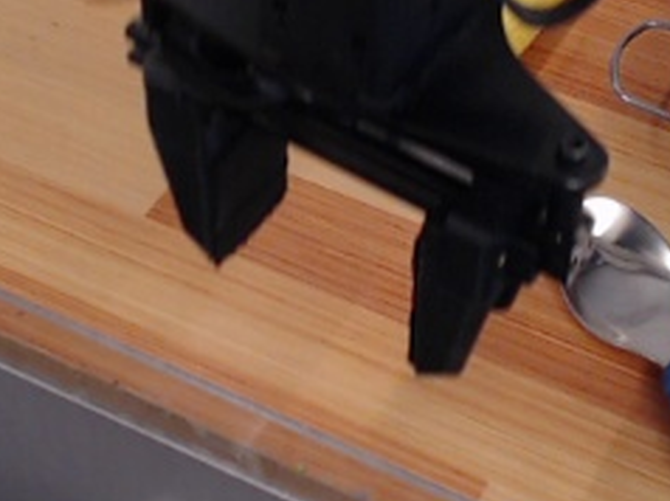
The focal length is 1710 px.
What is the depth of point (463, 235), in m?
0.30
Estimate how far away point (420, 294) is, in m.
0.32
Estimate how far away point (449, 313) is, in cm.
32.1
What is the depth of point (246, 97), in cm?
33.3
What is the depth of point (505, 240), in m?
0.31
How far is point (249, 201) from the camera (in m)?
0.37
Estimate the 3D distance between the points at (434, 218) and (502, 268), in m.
0.02
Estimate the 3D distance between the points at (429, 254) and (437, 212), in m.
0.009
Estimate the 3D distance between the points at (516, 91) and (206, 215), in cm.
8.1
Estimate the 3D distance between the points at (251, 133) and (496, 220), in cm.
7.2
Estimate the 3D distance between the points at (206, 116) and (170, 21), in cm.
2.0
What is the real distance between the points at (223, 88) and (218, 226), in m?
0.04
